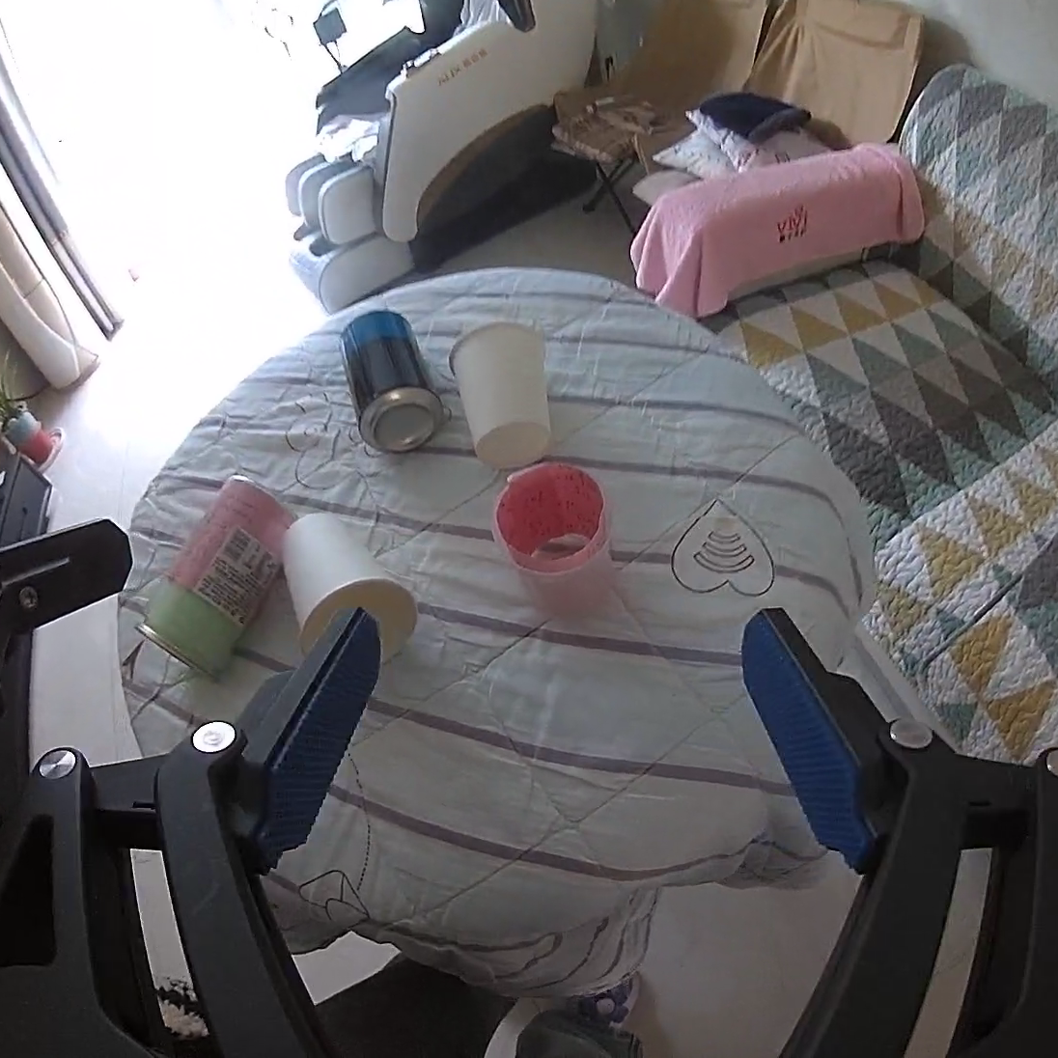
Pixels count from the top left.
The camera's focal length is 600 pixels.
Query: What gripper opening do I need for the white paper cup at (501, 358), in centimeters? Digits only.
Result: 5.9
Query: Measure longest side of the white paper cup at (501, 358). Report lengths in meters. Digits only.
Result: 0.106
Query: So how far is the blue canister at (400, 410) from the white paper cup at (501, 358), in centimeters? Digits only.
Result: 8.3
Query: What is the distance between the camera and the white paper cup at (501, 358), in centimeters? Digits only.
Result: 41.5
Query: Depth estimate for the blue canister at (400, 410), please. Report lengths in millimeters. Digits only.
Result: 423
